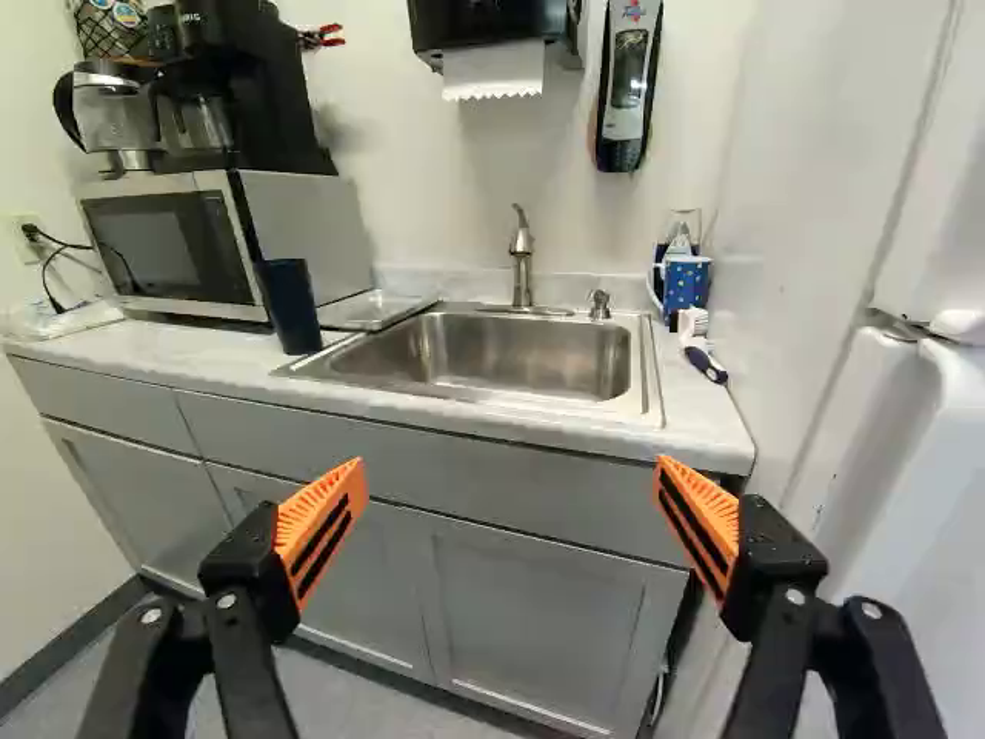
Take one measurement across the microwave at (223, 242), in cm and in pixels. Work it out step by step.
Real span ≈ 30.0 cm
Edges: (223, 171), (223, 317)
Span in the image = 317 − 171 = 146 px
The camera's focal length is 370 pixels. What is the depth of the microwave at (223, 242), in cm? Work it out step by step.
Depth = focal length × real span / span in the image = 370 × 30.0 / 146 = 76.0 cm
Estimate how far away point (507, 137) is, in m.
0.87
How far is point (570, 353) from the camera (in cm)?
87.2
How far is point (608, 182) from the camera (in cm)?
84.9
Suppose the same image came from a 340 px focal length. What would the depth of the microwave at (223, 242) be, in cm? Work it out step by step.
Depth = focal length × real span / span in the image = 340 × 30.0 / 146 = 69.9 cm
